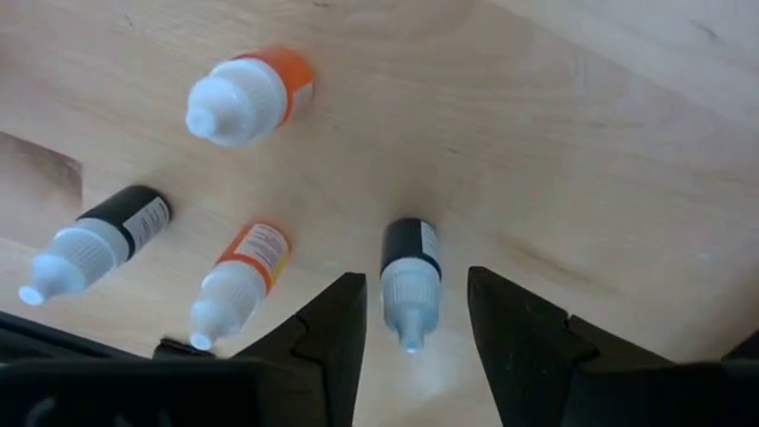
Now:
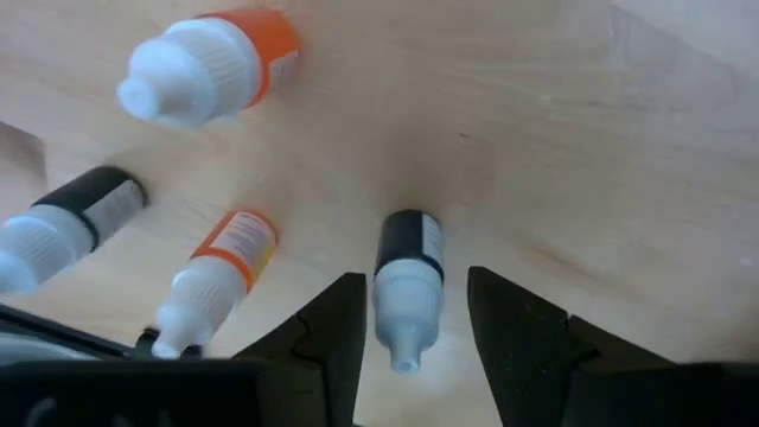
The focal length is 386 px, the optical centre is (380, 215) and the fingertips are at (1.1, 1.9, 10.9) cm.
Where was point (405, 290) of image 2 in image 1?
[409, 282]
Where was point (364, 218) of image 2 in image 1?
[368, 227]
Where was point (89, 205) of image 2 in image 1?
[126, 219]
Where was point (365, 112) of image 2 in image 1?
[369, 133]
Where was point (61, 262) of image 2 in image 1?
[104, 268]
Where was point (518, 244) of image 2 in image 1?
[504, 245]
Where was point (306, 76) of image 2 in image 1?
[320, 104]
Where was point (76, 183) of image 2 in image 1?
[114, 199]
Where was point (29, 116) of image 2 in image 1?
[70, 142]
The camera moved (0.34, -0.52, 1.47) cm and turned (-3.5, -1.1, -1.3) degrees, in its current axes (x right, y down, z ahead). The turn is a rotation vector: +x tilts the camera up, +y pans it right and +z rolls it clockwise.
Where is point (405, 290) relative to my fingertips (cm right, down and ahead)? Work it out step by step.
In image 1: (409, 282)
Lens distortion: small
Corrected for the turn = (409, 282) rotated by (3.5, 1.1, 1.3) degrees = (415, 259)
Disparity in y = 259 - 290 = -31 px
Pixels from centre = 259 - 215 = 44 px
Depth = (focal length * move down - pixels from centre * move ahead) / disparity = (386 * (-0.52) - 44 * 1.47) / (-31) = (-200.72 - 64.68) / (-31) = -265.4 / (-31) = 8.6 cm
Right of the camera = (x - centre x) * depth / focal length = (405 - 380) * 8.6 / 386 = 0.6 cm
Down from the camera = (y - centre y) * depth / focal length = (290 - 215) * 8.6 / 386 = 1.7 cm
Offset = (right, down, depth) - fingertips = (0.6, 1.7, 8.6) - (1.1, 1.9, 10.9) = (-0.5, -0.2, -2.3) cm
Between the fingers? yes
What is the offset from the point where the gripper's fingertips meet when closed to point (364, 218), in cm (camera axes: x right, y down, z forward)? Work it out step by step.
In image 1: (368, 227)
Lens distortion: small
Corrected for the turn = (368, 227) rotated by (3.5, 1.1, 1.3) degrees = (375, 203)
Disparity in y = 203 - 218 = -15 px
Pixels from centre = 203 - 215 = -12 px
Depth = (focal length * move down - pixels from centre * move ahead) / disparity = (386 * (-0.52) - (-12) * 1.47) / (-15) = (-200.72 - (-17.64)) / (-15) = -183.08 / (-15) = 12.2 cm
Right of the camera = (x - centre x) * depth / focal length = (364 - 380) * 12.2 / 386 = -0.5 cm
Down from the camera = (y - centre y) * depth / focal length = (218 - 215) * 12.2 / 386 = 0.1 cm
Offset = (right, down, depth) - fingertips = (-0.5, 0.1, 12.2) - (1.1, 1.9, 10.9) = (-1.6, -1.8, 1.3) cm
Between the fingers? no
